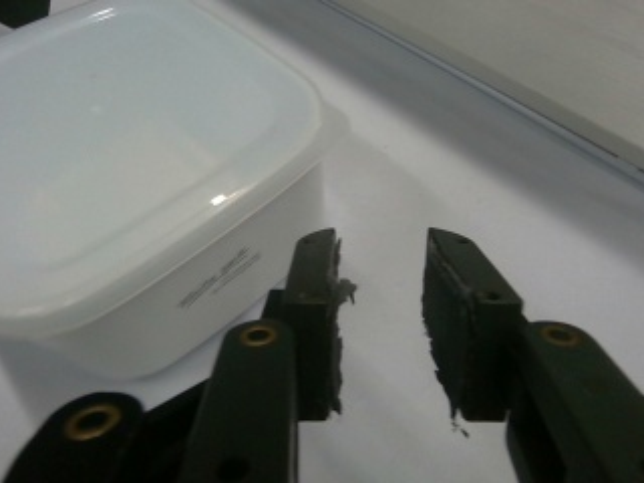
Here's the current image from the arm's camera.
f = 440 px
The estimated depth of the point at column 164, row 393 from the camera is 15.4 cm.
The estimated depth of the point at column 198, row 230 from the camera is 11.8 cm.
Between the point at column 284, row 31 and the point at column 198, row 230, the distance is 20.2 cm.
